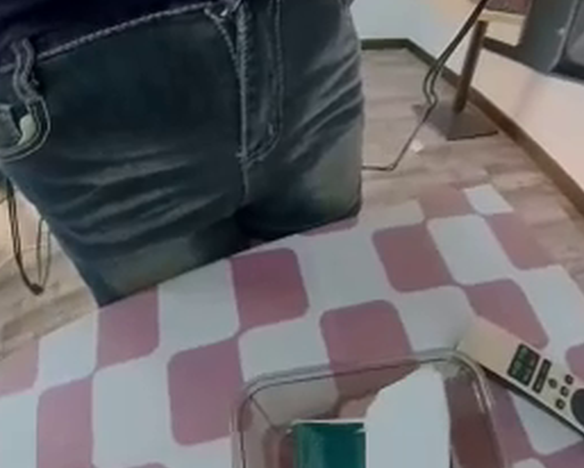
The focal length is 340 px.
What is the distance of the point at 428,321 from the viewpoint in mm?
259

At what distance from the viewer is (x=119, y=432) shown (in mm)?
232

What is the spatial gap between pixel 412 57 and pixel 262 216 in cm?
229.5

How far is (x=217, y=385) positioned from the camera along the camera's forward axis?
0.811 feet

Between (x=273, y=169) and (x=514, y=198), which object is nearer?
(x=273, y=169)

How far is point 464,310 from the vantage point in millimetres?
262

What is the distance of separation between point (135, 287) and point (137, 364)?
0.082 m

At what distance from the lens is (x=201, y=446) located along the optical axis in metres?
0.217

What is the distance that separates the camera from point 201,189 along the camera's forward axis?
0.286 meters

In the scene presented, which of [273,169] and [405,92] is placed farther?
[405,92]

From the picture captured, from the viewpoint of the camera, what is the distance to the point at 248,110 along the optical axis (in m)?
0.260

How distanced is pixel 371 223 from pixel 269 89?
15.4 centimetres

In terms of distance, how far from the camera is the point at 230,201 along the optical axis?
308mm

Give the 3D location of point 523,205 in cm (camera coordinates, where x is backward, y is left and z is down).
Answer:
(-126.2, -93.2, -17.4)

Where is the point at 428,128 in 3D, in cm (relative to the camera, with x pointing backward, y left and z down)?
(-164.3, -63.1, -54.0)

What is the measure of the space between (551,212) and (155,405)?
1.552m

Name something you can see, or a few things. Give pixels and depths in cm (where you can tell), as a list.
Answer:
- container (248, 439)
- remote control (548, 385): 19.2 cm
